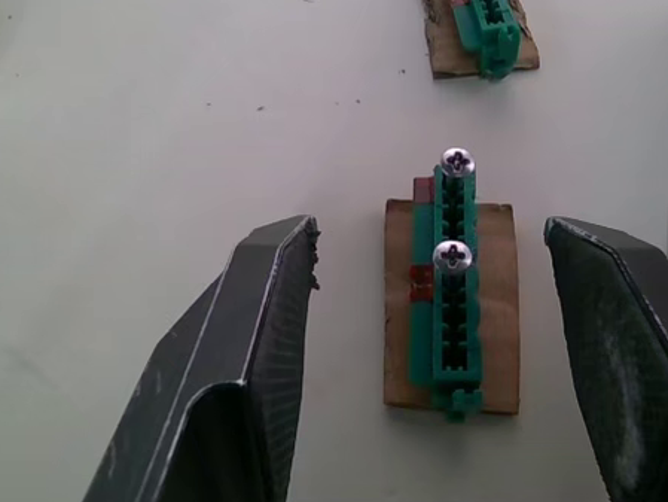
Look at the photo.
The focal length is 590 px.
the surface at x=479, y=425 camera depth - 10.2cm
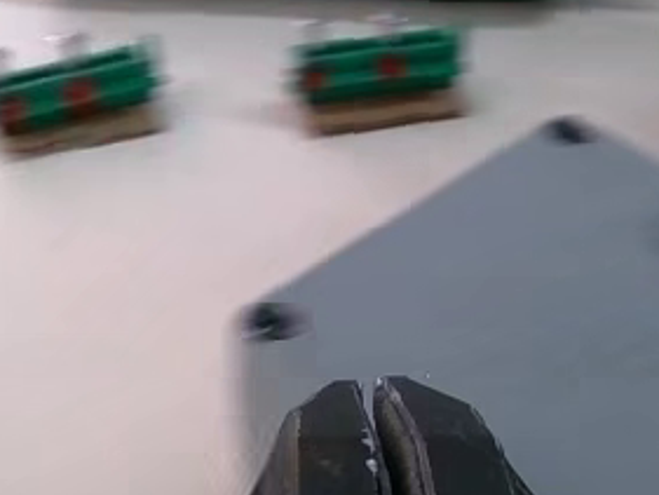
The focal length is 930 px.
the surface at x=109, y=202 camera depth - 23.4cm
